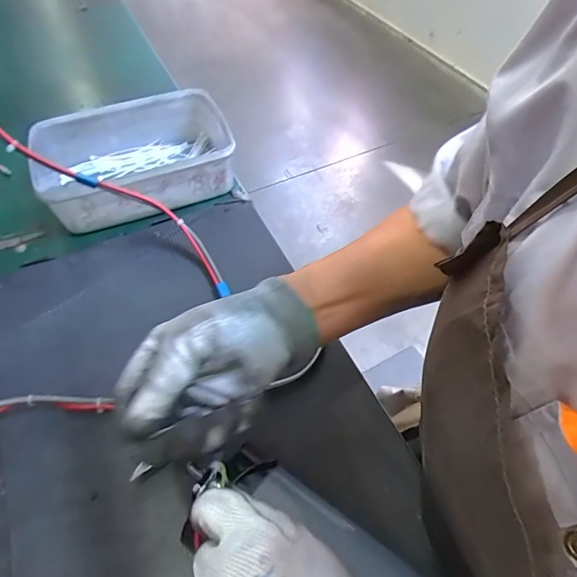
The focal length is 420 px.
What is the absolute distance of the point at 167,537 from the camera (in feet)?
1.027

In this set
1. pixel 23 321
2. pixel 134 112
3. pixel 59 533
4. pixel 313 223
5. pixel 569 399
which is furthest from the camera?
pixel 313 223

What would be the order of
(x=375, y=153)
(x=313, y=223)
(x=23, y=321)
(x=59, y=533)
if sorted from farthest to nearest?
(x=375, y=153) > (x=313, y=223) > (x=23, y=321) > (x=59, y=533)

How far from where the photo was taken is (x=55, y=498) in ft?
1.061

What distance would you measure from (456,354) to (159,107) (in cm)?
51.8

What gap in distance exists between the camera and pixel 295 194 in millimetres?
1650

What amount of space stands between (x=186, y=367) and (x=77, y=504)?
6.62 inches

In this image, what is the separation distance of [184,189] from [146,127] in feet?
0.478

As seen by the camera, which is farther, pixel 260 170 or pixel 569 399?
pixel 260 170

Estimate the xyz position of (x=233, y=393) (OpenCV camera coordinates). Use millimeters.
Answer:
(-37, 70, 282)

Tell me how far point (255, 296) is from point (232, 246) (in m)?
0.220

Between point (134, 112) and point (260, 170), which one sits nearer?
point (134, 112)

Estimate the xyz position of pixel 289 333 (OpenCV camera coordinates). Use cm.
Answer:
(0.1, 3.1, 29.1)

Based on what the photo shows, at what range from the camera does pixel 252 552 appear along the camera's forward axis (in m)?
0.188

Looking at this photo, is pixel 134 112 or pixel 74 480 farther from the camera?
pixel 134 112

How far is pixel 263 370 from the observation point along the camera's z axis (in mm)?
283

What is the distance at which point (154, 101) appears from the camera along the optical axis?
0.555 metres

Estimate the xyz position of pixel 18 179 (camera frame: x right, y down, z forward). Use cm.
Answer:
(-36.2, -14.5, 56.6)

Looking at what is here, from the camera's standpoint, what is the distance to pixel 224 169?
500mm

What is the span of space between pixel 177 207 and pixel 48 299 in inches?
6.87

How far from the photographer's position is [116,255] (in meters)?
0.473

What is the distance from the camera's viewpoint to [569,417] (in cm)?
14.9

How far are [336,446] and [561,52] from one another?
0.277 m
